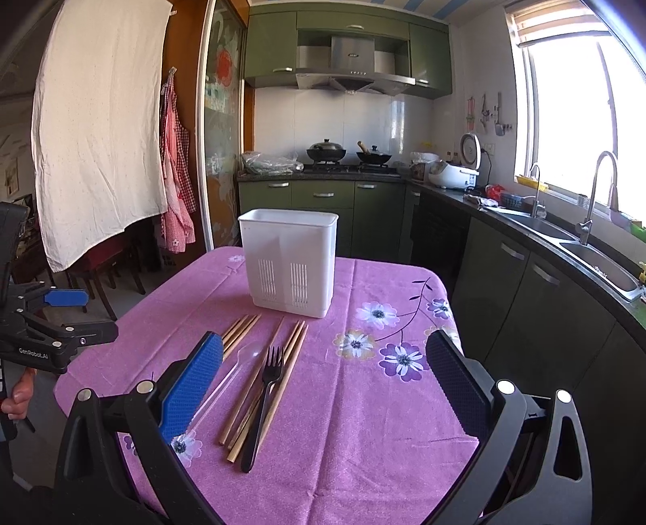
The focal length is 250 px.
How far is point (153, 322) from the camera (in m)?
0.358
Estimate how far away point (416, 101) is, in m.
1.900
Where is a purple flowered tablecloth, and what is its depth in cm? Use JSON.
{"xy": [363, 425], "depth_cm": 22.5}
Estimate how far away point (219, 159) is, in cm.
138.8
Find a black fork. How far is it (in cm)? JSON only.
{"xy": [261, 404], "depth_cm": 24.1}
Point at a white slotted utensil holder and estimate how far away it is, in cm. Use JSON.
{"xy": [291, 260], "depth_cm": 35.5}
